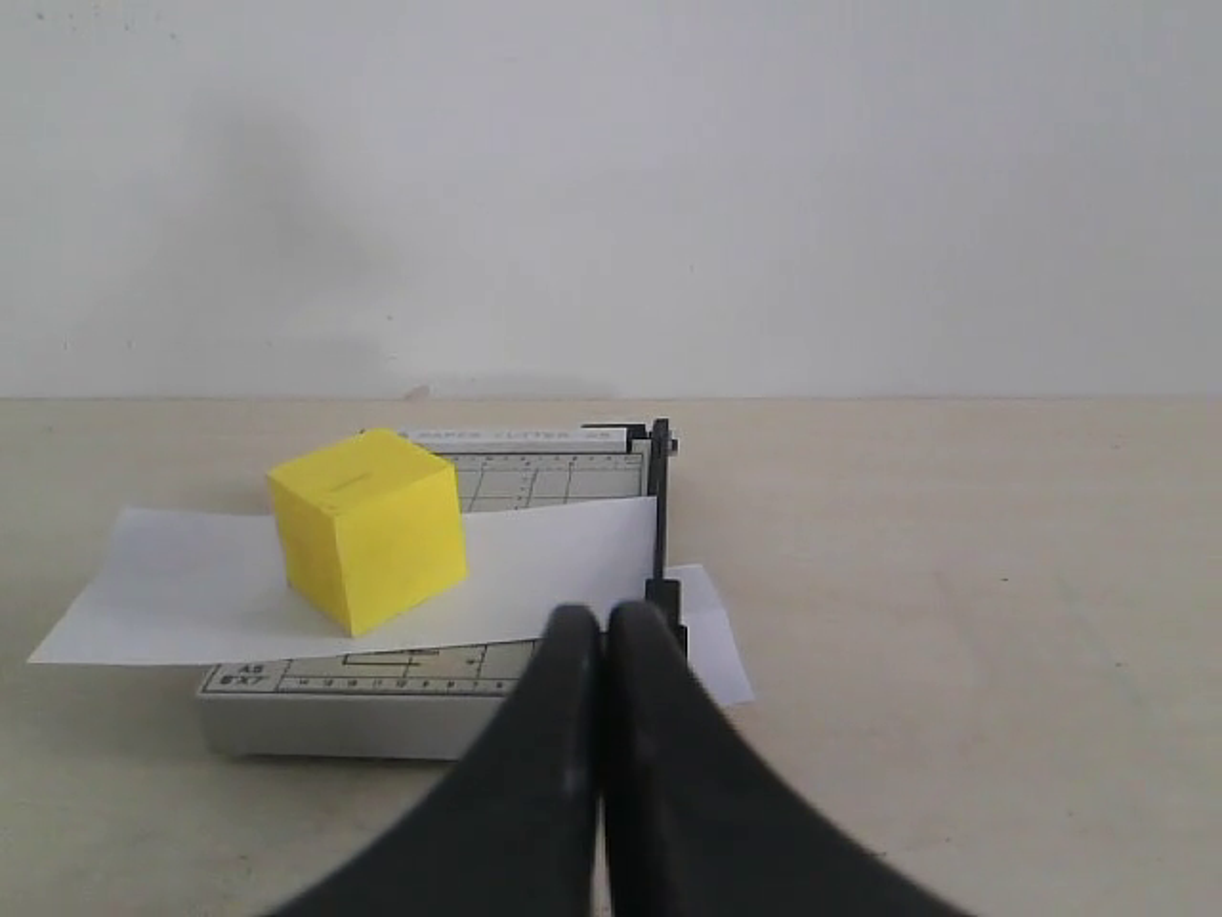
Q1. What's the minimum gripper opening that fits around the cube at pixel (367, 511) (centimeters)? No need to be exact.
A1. 9 cm

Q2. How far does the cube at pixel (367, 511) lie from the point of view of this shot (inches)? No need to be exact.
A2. 16 in

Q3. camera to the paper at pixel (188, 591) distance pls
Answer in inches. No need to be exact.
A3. 17 in

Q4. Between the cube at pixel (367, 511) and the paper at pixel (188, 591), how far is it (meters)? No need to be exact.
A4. 0.11 m

